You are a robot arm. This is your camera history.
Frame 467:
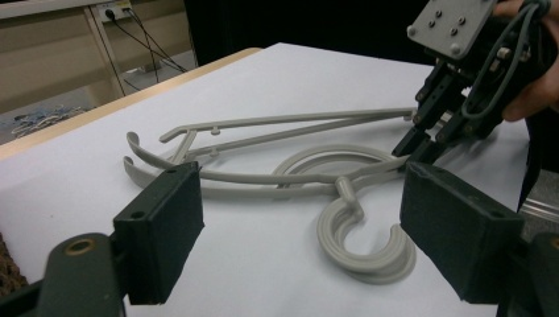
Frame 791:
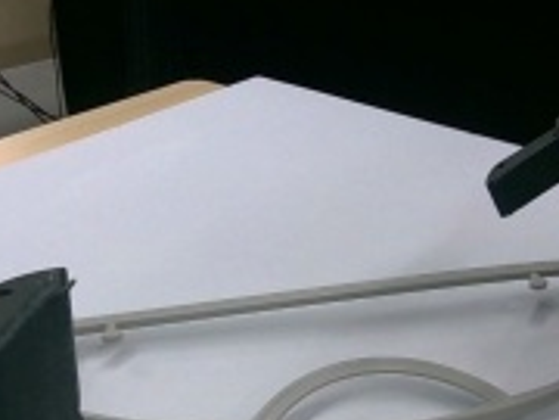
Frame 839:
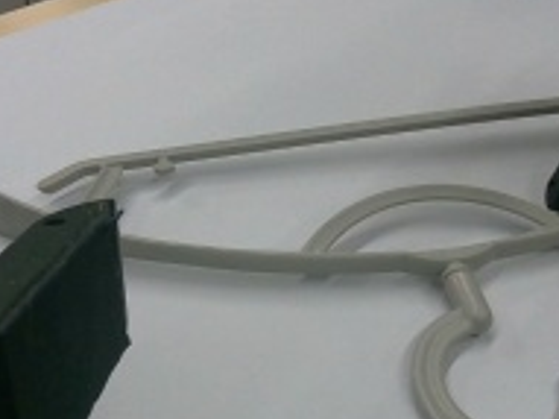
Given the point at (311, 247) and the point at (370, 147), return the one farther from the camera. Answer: point at (370, 147)
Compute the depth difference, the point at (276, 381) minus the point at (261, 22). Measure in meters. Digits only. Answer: -0.257
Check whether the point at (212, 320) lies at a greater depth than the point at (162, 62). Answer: no
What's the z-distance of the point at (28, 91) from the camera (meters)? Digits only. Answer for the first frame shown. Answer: 1.279
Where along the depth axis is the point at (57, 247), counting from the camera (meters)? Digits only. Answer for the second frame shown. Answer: 0.414
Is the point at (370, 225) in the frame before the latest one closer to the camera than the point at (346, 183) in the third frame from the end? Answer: no
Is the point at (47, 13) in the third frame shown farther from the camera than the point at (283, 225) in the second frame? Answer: yes
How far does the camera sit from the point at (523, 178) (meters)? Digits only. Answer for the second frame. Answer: 0.300
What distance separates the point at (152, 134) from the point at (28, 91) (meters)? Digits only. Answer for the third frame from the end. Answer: 1.351
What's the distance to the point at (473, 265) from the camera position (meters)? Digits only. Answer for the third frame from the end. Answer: 0.069
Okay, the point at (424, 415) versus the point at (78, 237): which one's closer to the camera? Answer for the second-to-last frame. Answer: point at (424, 415)
